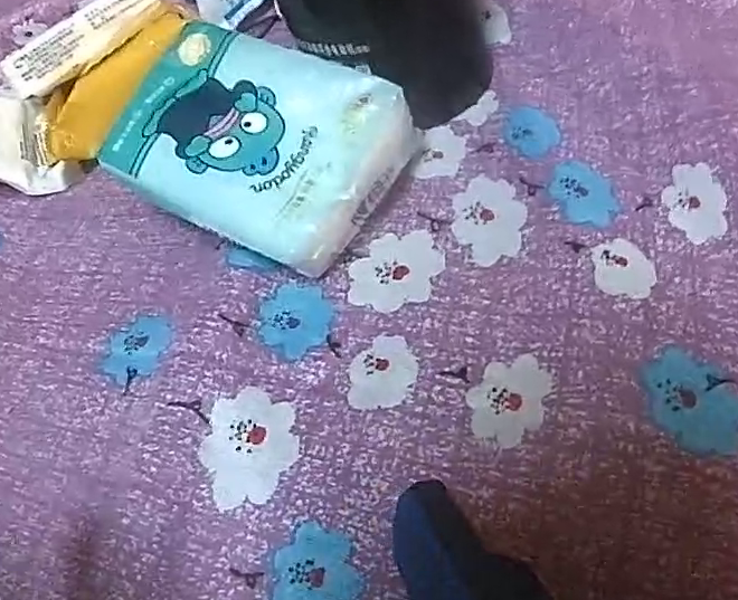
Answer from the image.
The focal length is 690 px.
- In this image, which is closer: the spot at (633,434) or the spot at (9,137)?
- The spot at (633,434)
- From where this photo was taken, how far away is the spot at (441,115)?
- Approx. 0.196 m
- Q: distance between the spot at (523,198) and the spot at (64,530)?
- Approx. 0.138 m
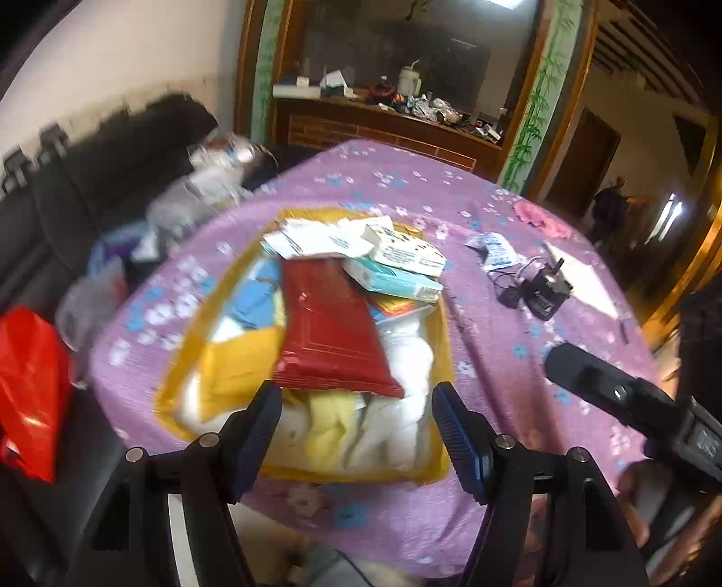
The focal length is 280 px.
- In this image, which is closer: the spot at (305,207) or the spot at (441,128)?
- The spot at (305,207)
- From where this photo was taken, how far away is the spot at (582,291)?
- Approx. 0.424 m
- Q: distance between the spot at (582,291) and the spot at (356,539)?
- Approx. 0.572 m
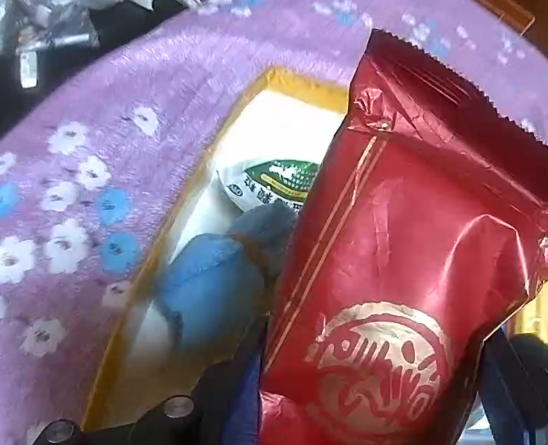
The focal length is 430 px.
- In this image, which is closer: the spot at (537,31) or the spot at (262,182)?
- The spot at (262,182)
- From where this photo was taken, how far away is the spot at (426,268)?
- Approx. 0.097 m
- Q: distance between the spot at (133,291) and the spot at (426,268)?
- Approx. 0.108 m
